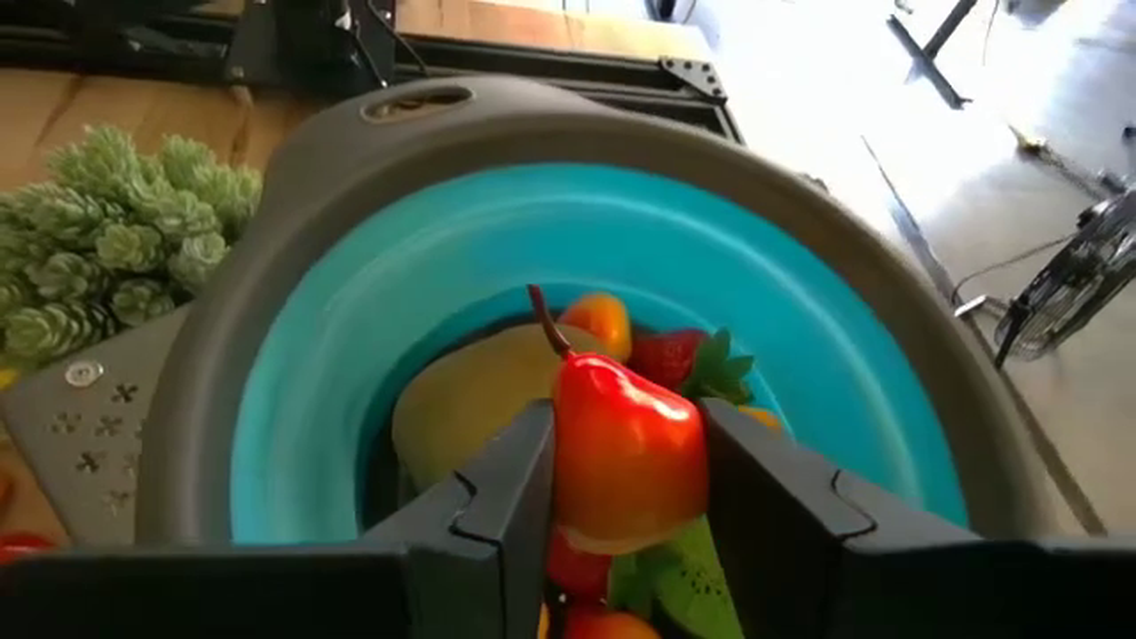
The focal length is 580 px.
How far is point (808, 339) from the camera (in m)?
0.188
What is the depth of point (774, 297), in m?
0.193
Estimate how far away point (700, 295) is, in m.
0.204
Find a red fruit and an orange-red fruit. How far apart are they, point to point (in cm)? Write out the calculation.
Red fruit: pixel (664, 352), depth ~ 19.7 cm
Orange-red fruit: pixel (597, 311), depth ~ 19.5 cm
Difference in the image plane ~ 2.7 cm
Depth difference = 19.7 - 19.5 = 0.2 cm
Total distance = sqrt(difference in the image plane**2 + depth difference**2) = sqrt(2.7**2 + 0.2**2) = 2.7 cm
